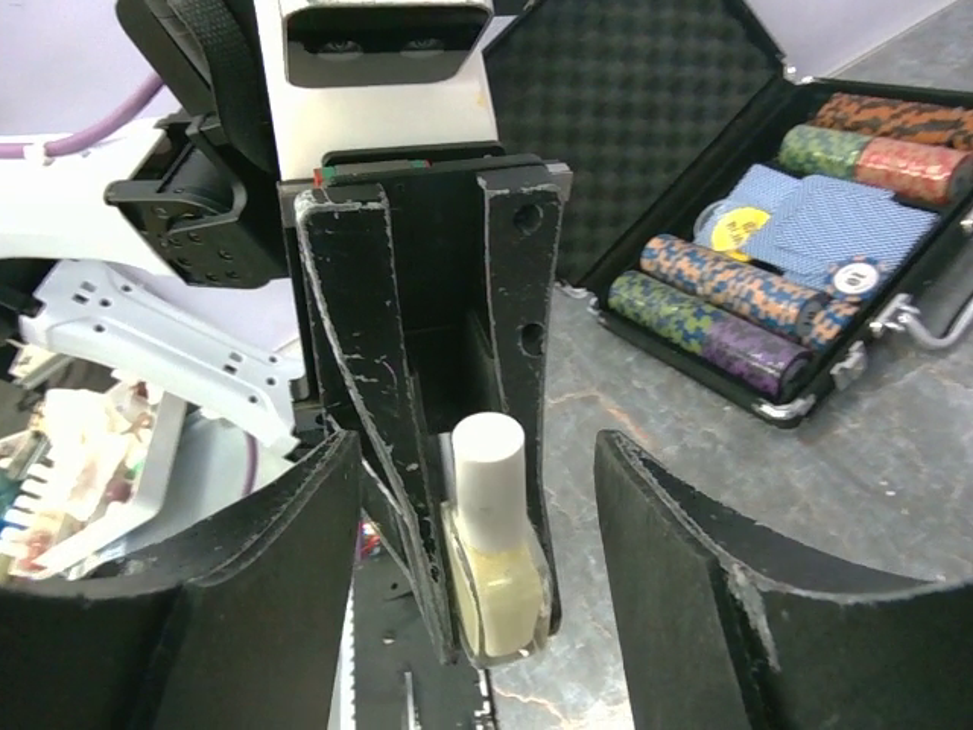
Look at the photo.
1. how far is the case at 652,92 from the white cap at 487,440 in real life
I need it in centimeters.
53.5
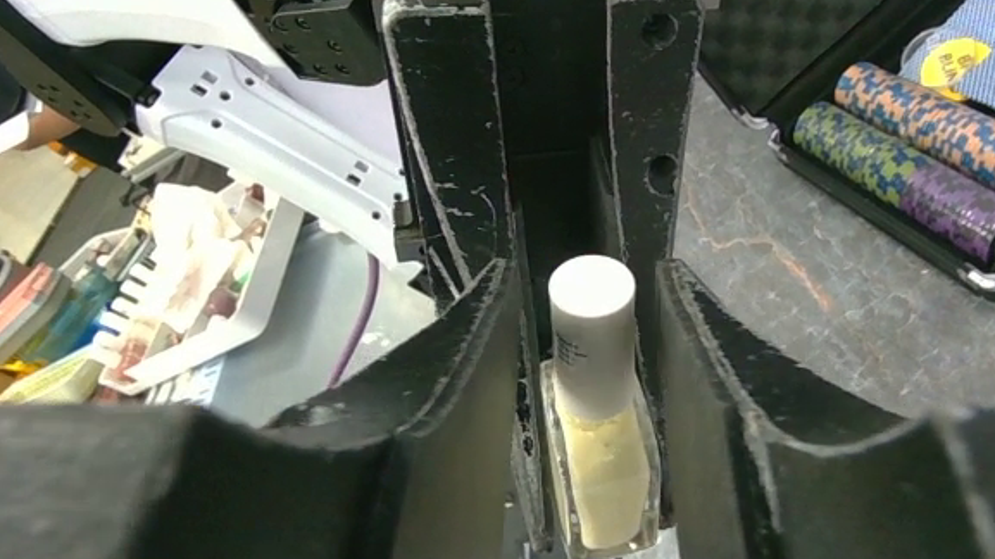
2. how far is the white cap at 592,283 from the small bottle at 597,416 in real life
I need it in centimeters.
2.8
